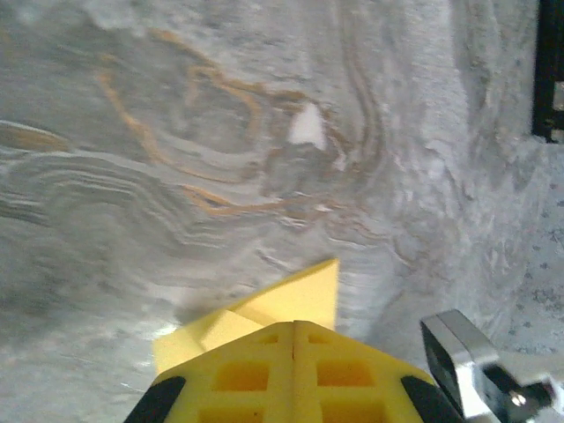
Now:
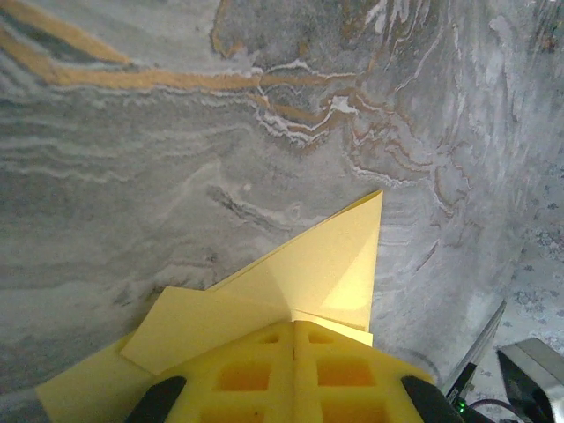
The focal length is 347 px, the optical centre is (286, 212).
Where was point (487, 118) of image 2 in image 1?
[438, 201]
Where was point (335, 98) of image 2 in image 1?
[317, 205]
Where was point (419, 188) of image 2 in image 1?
[381, 249]
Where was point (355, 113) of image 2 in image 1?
[329, 210]
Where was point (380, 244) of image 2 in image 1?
[351, 285]
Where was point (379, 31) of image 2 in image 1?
[342, 170]
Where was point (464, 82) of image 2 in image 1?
[410, 182]
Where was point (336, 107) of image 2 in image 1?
[317, 209]
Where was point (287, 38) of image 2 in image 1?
[293, 184]
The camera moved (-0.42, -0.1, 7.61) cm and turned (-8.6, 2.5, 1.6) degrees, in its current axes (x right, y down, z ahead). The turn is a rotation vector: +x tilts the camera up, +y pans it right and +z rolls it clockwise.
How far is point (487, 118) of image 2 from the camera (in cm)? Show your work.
Match in image 1: (438, 201)
Lens distortion: small
Without the rotation = (438, 201) rotated by (8.6, -2.5, -1.6) degrees = (422, 145)
Shift in x = 422 - 487 = -65 px
Pixels from centre = 422 - 286 = 136 px
Depth = (focal length * move right - pixels from centre * move ahead) / shift = (347 * (-0.42) - 136 * 7.61) / (-65) = (-145.74 - 1034.96) / (-65) = -1180.7 / (-65) = 18.2 cm
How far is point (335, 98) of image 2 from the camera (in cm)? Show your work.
Match in image 1: (317, 205)
Lens distortion: small
Without the rotation = (317, 205) rotated by (8.6, -2.5, -1.6) degrees = (301, 152)
Shift in y = 152 - 98 = 54 px
Pixels from centre = 152 - 212 = -60 px
Depth = (focal length * move down - pixels from centre * move ahead) / shift = (347 * (-0.1) - (-60) * 7.61) / 54 = (-34.7 - (-456.6)) / 54 = 421.9 / 54 = 7.8 cm
